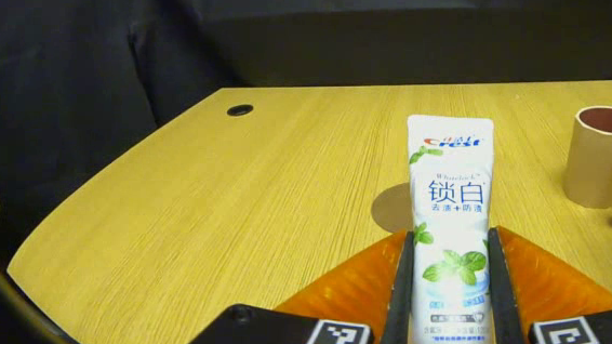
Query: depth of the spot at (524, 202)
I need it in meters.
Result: 0.287m
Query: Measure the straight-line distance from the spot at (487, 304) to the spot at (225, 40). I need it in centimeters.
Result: 74.6cm
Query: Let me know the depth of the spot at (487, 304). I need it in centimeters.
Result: 10.6cm
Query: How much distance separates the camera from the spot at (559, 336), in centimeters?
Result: 5.7cm
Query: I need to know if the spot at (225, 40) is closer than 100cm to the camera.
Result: yes
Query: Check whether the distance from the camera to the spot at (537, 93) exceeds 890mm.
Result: no
